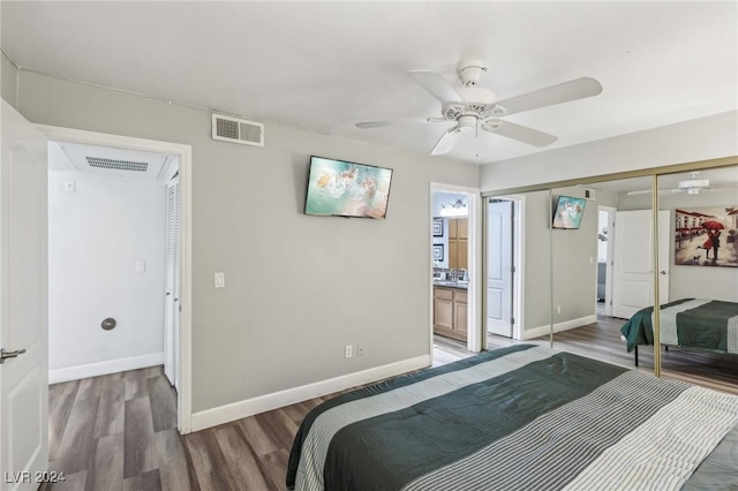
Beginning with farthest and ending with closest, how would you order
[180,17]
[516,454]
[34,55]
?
[34,55] → [180,17] → [516,454]

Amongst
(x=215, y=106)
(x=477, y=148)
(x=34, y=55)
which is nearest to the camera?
(x=34, y=55)

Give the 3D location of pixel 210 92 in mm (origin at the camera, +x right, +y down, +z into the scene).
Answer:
(-1080, -1041, 2348)

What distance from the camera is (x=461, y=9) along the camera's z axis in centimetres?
150

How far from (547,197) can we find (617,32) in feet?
7.92

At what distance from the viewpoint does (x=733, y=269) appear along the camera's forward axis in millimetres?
2711

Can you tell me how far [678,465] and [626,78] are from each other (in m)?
2.09

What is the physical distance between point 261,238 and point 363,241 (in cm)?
104

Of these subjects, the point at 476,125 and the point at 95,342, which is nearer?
the point at 476,125

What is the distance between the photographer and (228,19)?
1.58m

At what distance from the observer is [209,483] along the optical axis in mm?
2043

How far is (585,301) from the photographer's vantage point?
3.70m

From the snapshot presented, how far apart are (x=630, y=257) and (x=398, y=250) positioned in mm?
2210

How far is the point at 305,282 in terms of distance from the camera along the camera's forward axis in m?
3.12

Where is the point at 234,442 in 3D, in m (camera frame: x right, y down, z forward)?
(-0.96, 1.40, 2.46)

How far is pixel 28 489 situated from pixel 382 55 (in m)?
2.95

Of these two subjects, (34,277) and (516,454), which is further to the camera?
(34,277)

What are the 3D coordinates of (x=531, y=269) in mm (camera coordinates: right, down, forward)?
(1988, 290, 4230)

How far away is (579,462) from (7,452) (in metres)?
2.43

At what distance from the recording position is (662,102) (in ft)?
8.09

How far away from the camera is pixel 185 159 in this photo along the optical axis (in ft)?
8.34

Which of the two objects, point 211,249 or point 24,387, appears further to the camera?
point 211,249

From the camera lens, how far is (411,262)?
3854 millimetres
